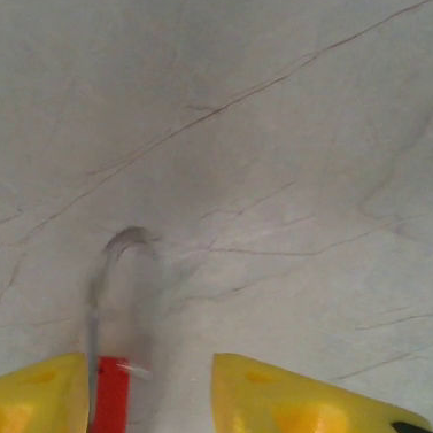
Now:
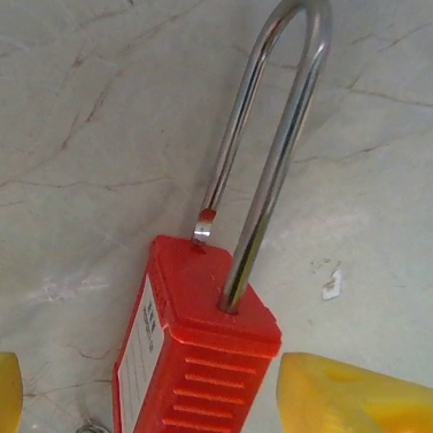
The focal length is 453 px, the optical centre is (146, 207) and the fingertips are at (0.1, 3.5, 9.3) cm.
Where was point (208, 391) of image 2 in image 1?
out of view
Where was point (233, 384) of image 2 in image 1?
out of view
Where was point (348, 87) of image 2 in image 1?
[207, 248]
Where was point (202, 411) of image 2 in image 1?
out of view
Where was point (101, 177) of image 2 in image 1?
[28, 319]
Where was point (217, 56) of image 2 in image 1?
[92, 237]
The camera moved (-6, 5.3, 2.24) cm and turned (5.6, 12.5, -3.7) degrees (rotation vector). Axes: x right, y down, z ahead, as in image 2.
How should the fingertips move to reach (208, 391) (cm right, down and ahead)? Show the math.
Match in image 1: out of view, so can't triangulate
Depth by eye ≈ 8.2 cm
Right of the camera = (x − centre x) × depth ÷ focal length = (208 − 146) × 8.2 ÷ 453 = 1.1 cm
Down from the camera = (y − centre y) × depth ÷ focal length = (391 − 207) × 8.2 ÷ 453 = 3.3 cm
From the fingertips = (right, down, depth) − fingertips = (1.1, 3.3, 8.2) − (0.1, 3.5, 9.3) = (1.0, -0.2, -1.1) cm
Between the fingers? yes
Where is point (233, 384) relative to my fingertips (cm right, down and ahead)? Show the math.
Match in image 1: out of view, so can't triangulate
Depth by eye ≈ 8.2 cm
Right of the camera = (x − centre x) × depth ÷ focal length = (233 − 146) × 8.2 ÷ 453 = 1.6 cm
Down from the camera = (y − centre y) × depth ÷ focal length = (384 − 207) × 8.2 ÷ 453 = 3.2 cm
From the fingertips = (right, down, depth) − fingertips = (1.6, 3.2, 8.2) − (0.1, 3.5, 9.3) = (1.5, -0.3, -1.1) cm
Between the fingers? yes
